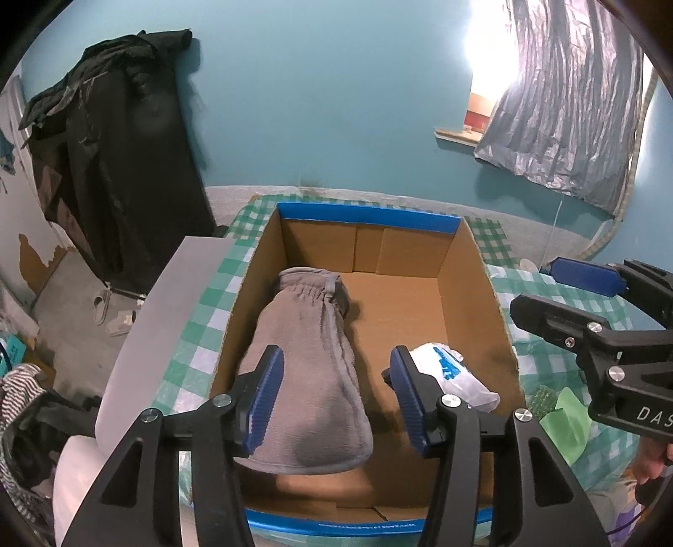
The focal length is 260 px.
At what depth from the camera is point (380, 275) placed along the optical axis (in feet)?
1.189

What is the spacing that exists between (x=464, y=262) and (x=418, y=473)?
236 mm

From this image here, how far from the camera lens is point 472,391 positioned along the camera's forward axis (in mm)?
169

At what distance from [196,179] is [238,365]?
112.8 centimetres

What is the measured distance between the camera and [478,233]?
0.959m

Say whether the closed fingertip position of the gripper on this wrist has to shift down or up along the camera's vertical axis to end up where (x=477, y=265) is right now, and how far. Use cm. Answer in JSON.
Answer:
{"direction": "up", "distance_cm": 5.4}

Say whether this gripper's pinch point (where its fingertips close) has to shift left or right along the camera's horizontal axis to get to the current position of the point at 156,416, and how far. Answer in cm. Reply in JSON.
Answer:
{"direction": "left", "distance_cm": 5.6}

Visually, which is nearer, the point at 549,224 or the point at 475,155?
the point at 475,155

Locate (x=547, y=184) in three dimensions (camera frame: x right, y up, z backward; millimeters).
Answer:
(837, 389, -704)

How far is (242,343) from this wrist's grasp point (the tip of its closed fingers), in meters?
0.111

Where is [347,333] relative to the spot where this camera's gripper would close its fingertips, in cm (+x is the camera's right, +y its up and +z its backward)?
(1.5, -2.5, -17.3)

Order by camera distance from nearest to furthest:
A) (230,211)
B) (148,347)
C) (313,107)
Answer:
(148,347)
(313,107)
(230,211)

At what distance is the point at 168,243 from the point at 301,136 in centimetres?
70.1

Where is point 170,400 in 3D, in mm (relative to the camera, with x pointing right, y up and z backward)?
(-194, -138, -236)

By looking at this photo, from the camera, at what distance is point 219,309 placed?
32.4cm

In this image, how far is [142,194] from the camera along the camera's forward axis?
69.8 cm

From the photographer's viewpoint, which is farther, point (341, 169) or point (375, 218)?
point (341, 169)

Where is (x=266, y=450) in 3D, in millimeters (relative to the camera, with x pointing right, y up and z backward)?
(-48, -118, -150)

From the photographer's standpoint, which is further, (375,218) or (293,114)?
(293,114)

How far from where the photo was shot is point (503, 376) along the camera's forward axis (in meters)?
0.170

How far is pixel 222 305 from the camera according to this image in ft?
1.074

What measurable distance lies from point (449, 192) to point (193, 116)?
1.133 meters

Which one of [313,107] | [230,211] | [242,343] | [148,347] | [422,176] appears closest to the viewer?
[242,343]

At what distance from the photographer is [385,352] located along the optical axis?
288 mm

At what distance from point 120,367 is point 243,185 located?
3.312 feet

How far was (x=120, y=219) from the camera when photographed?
2.106ft

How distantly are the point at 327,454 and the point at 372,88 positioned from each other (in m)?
0.958
